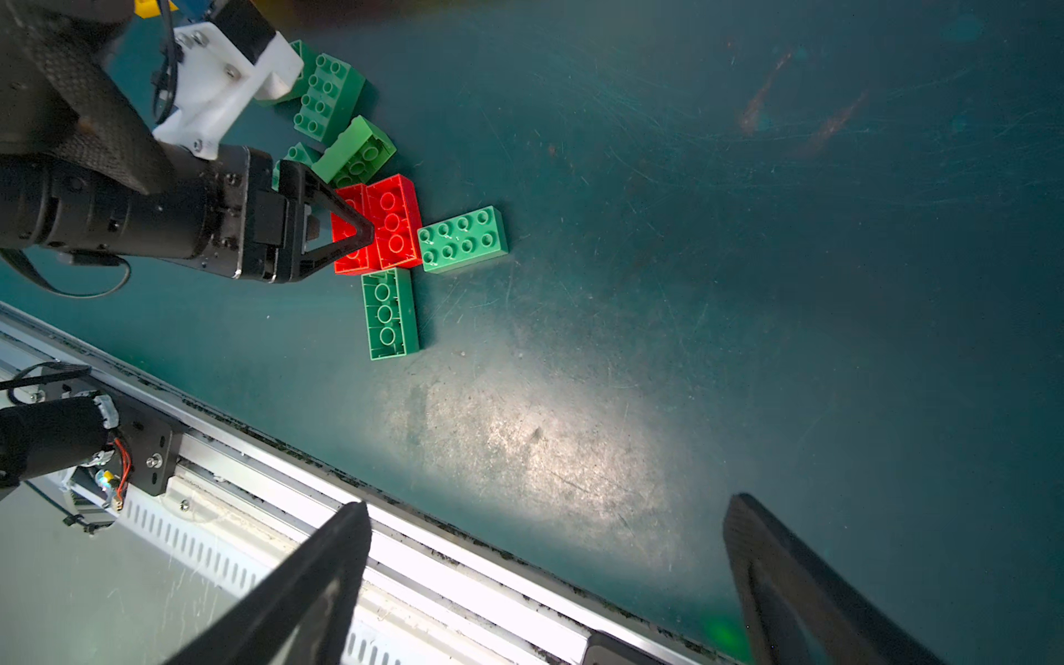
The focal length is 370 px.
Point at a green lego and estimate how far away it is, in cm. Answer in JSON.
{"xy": [463, 241], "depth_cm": 27.4}
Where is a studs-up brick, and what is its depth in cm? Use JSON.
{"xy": [334, 84], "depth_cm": 30.5}
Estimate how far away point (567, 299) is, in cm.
27.5
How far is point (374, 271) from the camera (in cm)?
29.6
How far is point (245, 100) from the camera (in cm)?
20.2
